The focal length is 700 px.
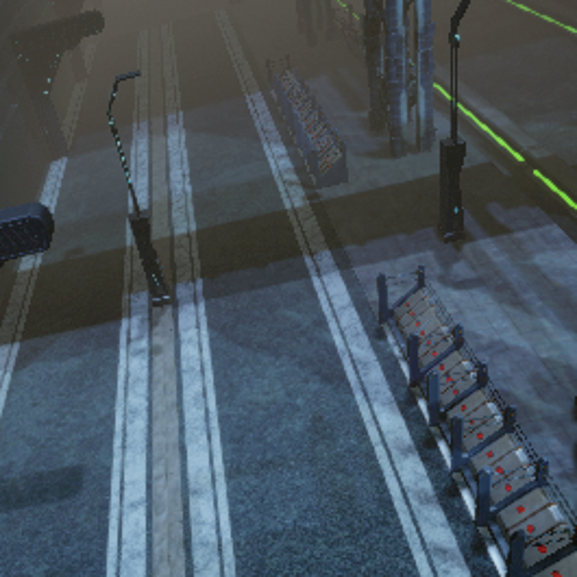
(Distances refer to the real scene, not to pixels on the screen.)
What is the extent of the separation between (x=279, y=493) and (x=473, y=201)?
11285 mm

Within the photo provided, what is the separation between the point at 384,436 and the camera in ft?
43.0

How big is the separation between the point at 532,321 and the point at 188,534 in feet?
28.0

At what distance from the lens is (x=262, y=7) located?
46.2m

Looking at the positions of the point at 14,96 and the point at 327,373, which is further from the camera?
the point at 14,96

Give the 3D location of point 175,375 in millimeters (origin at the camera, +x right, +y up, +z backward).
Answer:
(-2599, -2017, -15565)

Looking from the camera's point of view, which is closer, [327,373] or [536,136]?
[327,373]

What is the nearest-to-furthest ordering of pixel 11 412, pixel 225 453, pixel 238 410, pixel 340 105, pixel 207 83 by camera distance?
pixel 225 453, pixel 238 410, pixel 11 412, pixel 340 105, pixel 207 83

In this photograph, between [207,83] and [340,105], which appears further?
[207,83]

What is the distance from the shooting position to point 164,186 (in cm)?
2503

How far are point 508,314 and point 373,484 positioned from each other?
18.3 ft

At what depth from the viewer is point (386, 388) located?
14.3m

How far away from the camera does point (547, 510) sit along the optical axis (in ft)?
34.2

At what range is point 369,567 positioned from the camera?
10.7 m

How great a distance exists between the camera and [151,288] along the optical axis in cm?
1791

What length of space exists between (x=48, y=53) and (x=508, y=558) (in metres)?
25.1

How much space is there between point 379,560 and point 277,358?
5.82 metres

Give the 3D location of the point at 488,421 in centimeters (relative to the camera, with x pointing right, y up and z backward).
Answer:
(334, -232, -1220)

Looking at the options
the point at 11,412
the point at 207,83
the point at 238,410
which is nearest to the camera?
the point at 238,410

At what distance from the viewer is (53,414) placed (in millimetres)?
14972

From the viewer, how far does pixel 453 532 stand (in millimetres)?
11083

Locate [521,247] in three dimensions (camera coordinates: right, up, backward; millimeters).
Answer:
(5469, 836, -18037)

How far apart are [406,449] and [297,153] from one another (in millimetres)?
14881
